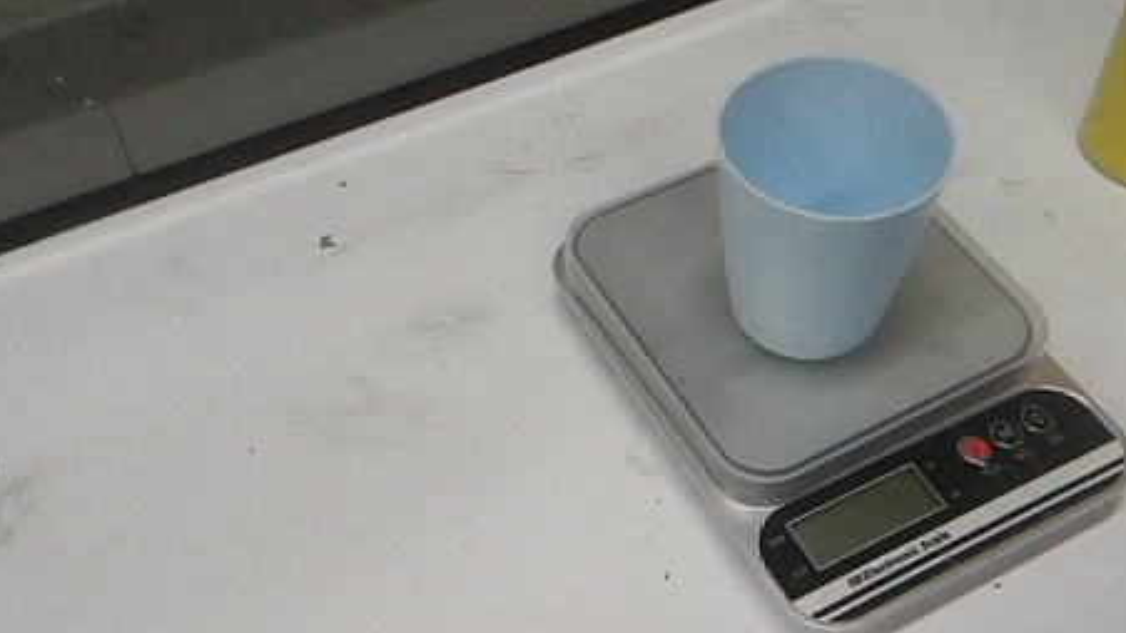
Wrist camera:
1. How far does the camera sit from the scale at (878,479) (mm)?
429 millimeters
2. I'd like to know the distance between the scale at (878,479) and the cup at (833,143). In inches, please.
4.6 inches
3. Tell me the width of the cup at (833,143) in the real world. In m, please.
0.065 meters
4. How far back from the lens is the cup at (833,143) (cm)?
42.1 centimeters
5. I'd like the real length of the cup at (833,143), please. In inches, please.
3.9 inches
